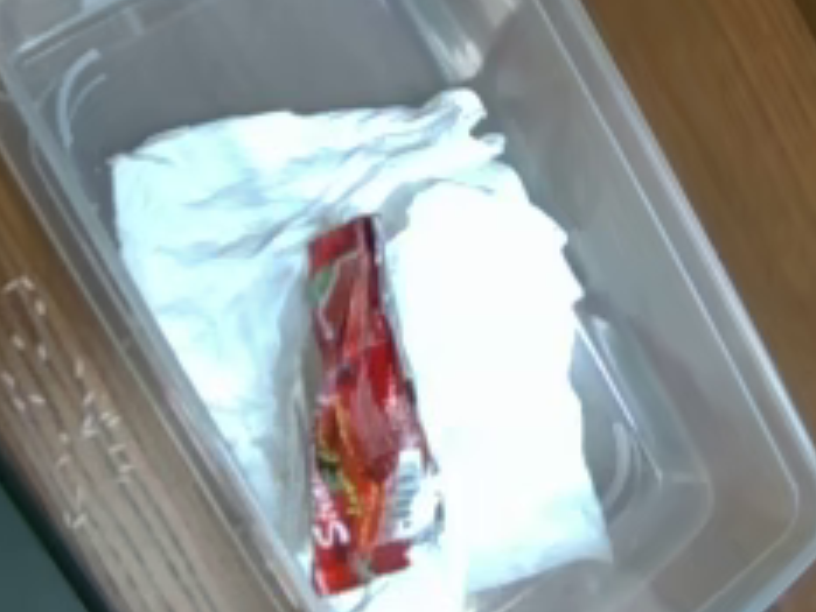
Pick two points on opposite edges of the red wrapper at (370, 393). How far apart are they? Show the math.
Real size ≈ 13.2 cm
Edge pixels: (365, 218), (377, 575)
Apparent size = √((377 - 365)² + (575 - 218)²) = 357 px
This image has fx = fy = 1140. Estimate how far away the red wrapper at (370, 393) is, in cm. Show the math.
Depth = focal length × real size / apparent size = 1140 × 13.2 / 357 = 42.2 cm
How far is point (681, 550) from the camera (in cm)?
49.7
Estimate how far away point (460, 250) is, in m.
0.448
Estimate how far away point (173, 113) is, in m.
0.451
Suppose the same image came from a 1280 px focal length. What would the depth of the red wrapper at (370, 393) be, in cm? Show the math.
Depth = focal length × real size / apparent size = 1280 × 13.2 / 357 = 47.3 cm
